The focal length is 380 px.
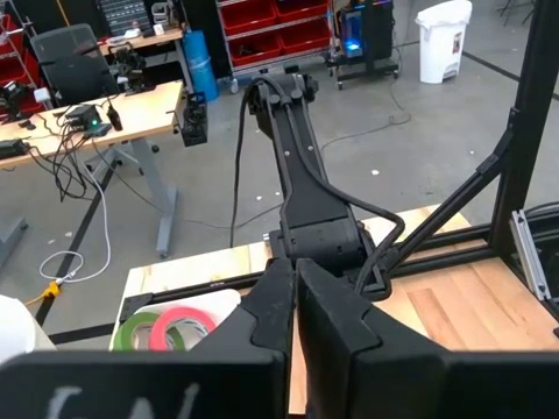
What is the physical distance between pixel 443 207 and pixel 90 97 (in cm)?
313.5

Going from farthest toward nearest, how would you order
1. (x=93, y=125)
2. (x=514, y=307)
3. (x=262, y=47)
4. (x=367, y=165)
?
(x=262, y=47) → (x=367, y=165) → (x=93, y=125) → (x=514, y=307)

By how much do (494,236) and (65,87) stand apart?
10.814 ft

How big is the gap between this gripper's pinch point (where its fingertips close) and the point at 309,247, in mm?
211

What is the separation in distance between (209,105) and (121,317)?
3.90 m

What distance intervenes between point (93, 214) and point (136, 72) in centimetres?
111.7

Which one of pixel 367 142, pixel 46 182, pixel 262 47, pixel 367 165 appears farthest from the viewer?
pixel 262 47

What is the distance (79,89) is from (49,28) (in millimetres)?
1277

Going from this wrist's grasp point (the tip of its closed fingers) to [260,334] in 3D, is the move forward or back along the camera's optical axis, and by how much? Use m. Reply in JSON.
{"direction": "back", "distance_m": 0.046}

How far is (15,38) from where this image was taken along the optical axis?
11.266 feet

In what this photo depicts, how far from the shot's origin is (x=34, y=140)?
75.99 inches

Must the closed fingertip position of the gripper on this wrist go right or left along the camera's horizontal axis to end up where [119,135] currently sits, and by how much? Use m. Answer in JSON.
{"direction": "left", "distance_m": 0.784}

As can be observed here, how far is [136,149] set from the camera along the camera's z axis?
219.8 centimetres

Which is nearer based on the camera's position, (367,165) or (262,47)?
(367,165)

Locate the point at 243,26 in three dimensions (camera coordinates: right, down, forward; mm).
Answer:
(-402, -2053, 4207)

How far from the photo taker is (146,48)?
377.5 centimetres

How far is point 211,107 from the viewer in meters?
4.28

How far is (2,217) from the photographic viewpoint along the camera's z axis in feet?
9.83

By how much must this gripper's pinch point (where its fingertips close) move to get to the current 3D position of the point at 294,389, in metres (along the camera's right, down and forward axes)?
(0.017, 0.260, 0.474)

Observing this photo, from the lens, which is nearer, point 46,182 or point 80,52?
point 80,52

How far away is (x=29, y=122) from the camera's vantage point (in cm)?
217.4

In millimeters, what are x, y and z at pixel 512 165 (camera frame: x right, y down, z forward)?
(370, -69, 613)

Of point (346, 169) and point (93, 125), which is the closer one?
point (93, 125)

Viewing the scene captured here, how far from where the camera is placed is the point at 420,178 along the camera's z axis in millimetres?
2523

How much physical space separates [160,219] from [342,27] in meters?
2.73

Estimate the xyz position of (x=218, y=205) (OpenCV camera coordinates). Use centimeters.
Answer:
(-43.8, -2.9, 266.7)

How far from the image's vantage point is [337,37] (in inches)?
160.73
